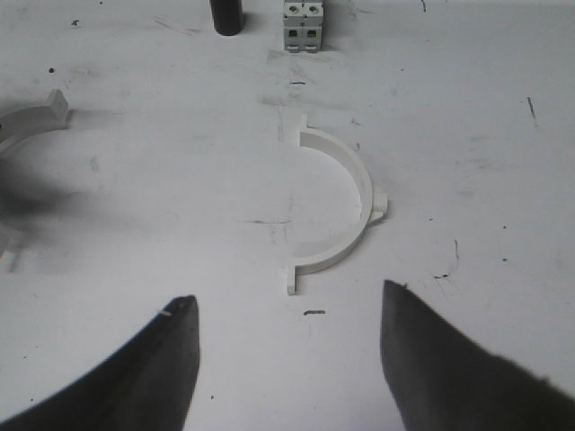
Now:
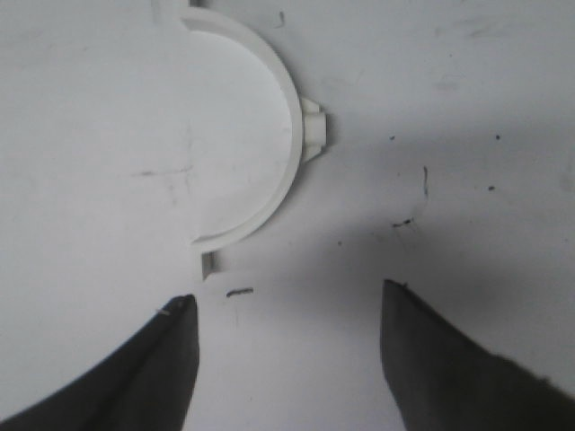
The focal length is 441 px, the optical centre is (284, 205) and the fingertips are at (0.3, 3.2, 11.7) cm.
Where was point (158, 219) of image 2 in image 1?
[260, 251]
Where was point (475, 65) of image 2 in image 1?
[484, 184]
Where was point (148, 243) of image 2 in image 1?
[251, 267]
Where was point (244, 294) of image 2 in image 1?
[318, 314]
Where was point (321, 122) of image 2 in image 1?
[385, 196]
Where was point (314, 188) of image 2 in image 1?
[375, 244]
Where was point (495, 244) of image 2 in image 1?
[513, 301]
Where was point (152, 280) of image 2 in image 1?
[248, 294]
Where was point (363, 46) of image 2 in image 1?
[410, 165]
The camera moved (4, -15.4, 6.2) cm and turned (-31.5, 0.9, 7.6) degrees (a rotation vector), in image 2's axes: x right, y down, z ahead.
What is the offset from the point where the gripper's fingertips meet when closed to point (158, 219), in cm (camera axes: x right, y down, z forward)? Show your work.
In image 1: (260, 251)
Lens distortion: small
With the camera's turn undone = (260, 251) rotated by (31.5, -0.9, -7.6) degrees = (239, -1)
Disparity in y = -1 − 219 = -220 px
Pixels from centre = -1 − 205 = -206 px
Depth = (focal length × move down − pixels from centre × move ahead) / disparity = (441 × (-15.4) − (-206) × 6.2) / (-220) = (-6791.4 − (-1277.2)) / (-220) = -5514.2 / (-220) = 25.1 cm
Right of the camera = (x − centre x) × depth / focal length = (158 − 284) × 25.1 / 441 = -7.2 cm
Down from the camera = (y − centre y) × depth / focal length = (219 − 205) × 25.1 / 441 = 0.8 cm
From the fingertips = (right, down, depth) − fingertips = (-7.2, 0.8, 25.1) − (0.3, 3.2, 11.7) = (-7.5, -2.4, 13.4) cm
Between the fingers? no
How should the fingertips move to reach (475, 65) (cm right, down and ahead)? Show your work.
In image 1: (484, 184)
Lens distortion: small
With the camera's turn undone = (484, 184) rotated by (31.5, -0.9, -7.6) degrees = (496, -129)
Disparity in y = -129 − 65 = -194 px
Pixels from centre = -129 − 205 = -334 px
Depth = (focal length × move down − pixels from centre × move ahead) / disparity = (441 × (-15.4) − (-334) × 6.2) / (-194) = (-6791.4 − (-2070.8)) / (-194) = -4720.6 / (-194) = 24.3 cm
Right of the camera ≈ 10.4 cm
Down from the camera ≈ -7.6 cm
From the fingertips = (right, down, depth) − fingertips = (10.4, -7.6, 24.3) − (0.3, 3.2, 11.7) = (10.1, -10.8, 12.6) cm
Between the fingers? no
